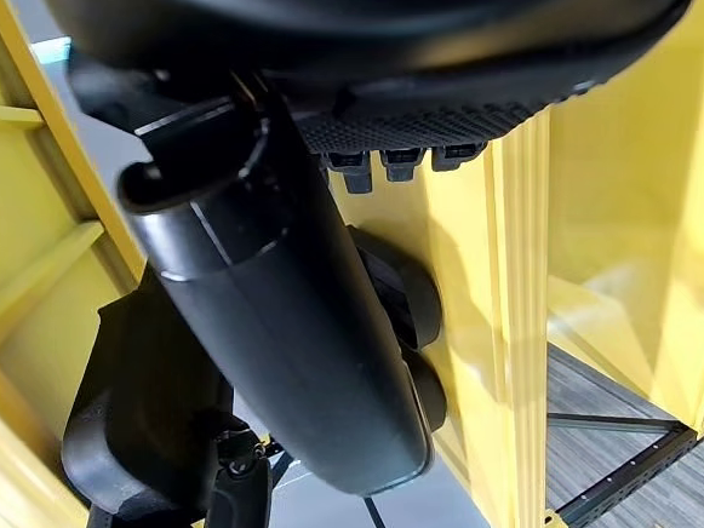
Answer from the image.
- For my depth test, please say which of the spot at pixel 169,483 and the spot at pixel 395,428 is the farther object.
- the spot at pixel 169,483
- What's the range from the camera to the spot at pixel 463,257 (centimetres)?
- 38.9 centimetres
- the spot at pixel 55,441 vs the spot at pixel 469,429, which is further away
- the spot at pixel 469,429
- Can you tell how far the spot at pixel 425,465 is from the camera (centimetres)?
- 10.4 centimetres
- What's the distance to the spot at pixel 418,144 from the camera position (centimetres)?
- 8.8 centimetres
